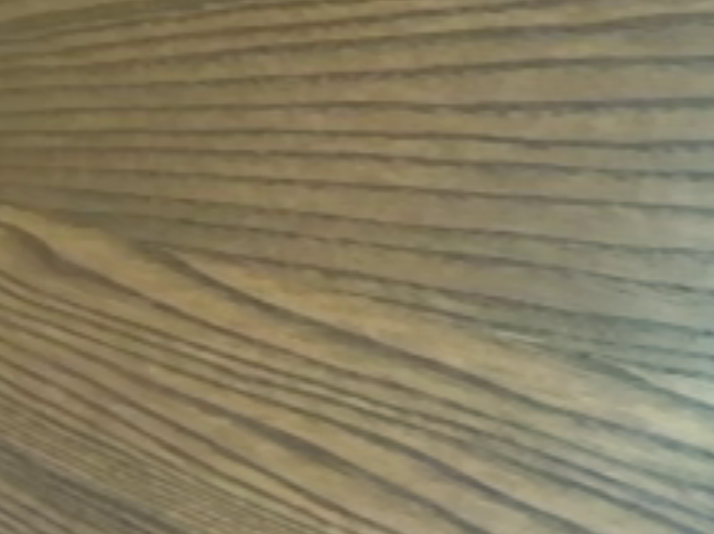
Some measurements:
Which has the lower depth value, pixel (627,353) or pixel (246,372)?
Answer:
Pixel (627,353)
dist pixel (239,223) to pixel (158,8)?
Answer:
Around 0.082 meters
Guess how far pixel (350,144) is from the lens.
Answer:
Around 0.282 meters
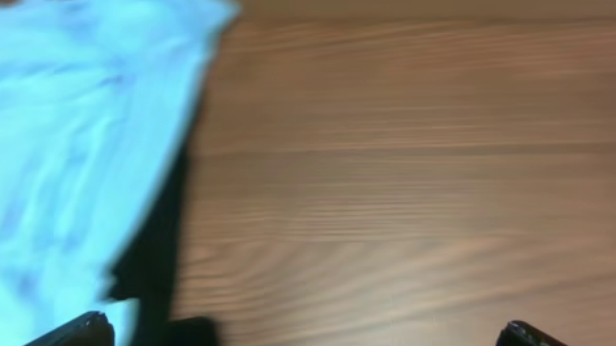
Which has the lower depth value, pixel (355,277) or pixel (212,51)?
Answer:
Pixel (355,277)
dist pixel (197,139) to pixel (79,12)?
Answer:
Around 0.161 meters
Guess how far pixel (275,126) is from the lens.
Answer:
Around 0.409 meters
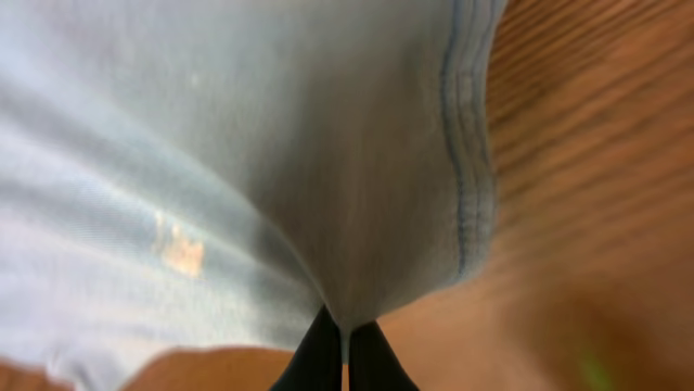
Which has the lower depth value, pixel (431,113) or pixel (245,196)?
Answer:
Pixel (431,113)
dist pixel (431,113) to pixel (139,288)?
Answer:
Around 0.166 meters
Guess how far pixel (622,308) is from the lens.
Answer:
Around 0.149 meters
